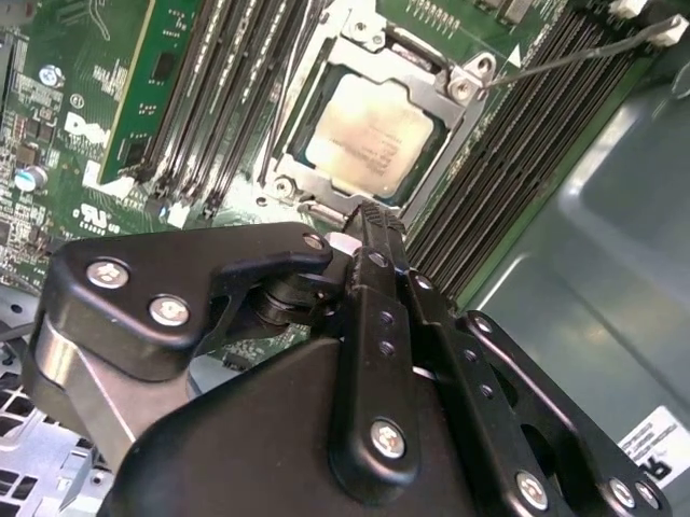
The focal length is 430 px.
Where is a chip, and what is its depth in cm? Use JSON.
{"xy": [370, 137], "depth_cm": 17.4}
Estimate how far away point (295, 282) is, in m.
0.105
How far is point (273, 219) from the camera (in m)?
0.196
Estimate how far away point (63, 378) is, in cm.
7.1
